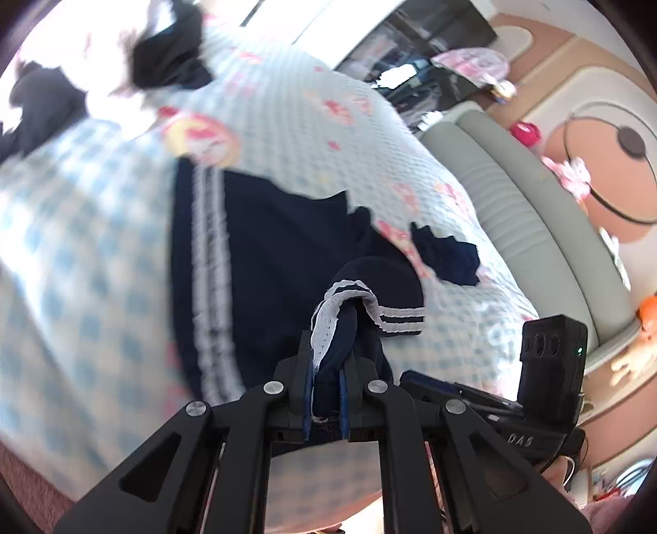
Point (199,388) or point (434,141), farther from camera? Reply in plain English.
Point (434,141) sits farther back.

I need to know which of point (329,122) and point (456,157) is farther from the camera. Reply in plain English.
It would be point (456,157).

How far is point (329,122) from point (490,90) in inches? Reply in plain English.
roughly 55.9 inches

